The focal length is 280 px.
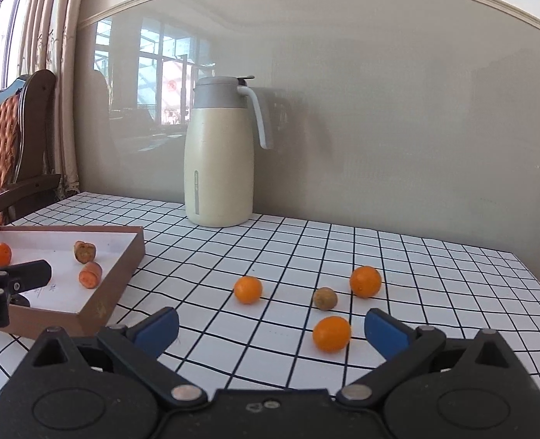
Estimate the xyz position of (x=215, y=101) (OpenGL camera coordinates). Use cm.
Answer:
(-9.3, 20.3, -46.0)

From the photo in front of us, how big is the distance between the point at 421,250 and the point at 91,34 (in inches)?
41.28

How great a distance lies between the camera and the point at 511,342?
0.232m

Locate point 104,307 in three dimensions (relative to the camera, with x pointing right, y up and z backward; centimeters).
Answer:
(-17.7, -9.1, -26.2)

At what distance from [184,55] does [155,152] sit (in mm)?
251

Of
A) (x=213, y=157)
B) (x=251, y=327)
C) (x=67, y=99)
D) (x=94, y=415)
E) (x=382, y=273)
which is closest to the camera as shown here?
(x=94, y=415)

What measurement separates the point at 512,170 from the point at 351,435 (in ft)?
2.175

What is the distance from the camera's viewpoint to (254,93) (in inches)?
17.72

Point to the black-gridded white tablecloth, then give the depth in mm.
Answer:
(434, 273), 393 mm

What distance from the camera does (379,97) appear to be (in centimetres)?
50.0

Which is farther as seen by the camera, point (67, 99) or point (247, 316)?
point (67, 99)

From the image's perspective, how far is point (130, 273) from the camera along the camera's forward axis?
34.8cm

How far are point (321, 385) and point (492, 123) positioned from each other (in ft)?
1.904

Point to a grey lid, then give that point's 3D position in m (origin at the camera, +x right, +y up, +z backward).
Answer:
(215, 95), at (-0.093, 0.213, -0.457)

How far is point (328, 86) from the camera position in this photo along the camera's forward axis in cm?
52.2

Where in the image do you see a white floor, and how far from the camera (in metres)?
(60, 291), 0.295 metres

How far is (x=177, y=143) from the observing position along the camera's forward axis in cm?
65.1

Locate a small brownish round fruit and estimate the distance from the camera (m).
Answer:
(324, 298), 0.303 m

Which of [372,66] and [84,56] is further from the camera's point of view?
[84,56]

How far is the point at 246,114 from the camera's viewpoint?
49.1cm

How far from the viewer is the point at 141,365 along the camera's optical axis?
62 millimetres
